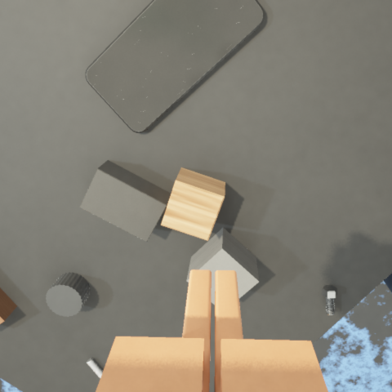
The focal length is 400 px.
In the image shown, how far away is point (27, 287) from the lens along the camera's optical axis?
0.418 metres

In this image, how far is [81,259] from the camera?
401 mm

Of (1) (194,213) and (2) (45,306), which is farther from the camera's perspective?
(2) (45,306)

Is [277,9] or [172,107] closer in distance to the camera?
[277,9]

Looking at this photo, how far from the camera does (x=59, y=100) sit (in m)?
0.350

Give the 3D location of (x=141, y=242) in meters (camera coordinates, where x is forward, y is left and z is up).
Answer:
(0.389, 0.054, -0.045)

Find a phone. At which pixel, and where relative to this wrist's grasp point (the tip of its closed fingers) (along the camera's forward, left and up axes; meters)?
(168,55), offset (0.216, 0.027, 0.139)

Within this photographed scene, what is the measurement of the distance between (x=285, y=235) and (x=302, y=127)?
10.2 cm

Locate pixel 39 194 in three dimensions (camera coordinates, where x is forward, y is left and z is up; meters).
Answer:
(0.382, 0.150, 0.001)

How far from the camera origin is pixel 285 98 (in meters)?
0.334

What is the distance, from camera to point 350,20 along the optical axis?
310 millimetres

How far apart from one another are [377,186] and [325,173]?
0.048m

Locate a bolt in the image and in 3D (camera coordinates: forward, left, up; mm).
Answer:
(330, 297), at (378, -129, -97)

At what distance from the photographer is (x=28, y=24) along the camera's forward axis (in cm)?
33.2

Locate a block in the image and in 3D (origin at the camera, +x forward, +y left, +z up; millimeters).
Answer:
(194, 203), at (326, 1, -6)

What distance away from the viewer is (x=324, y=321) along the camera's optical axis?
402 millimetres

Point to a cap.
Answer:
(68,294)

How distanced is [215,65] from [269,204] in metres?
0.133

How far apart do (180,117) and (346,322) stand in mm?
1046

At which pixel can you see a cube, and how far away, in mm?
(226, 258), 338 mm

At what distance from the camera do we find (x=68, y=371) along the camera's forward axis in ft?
1.479

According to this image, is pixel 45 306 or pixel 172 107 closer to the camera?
pixel 172 107
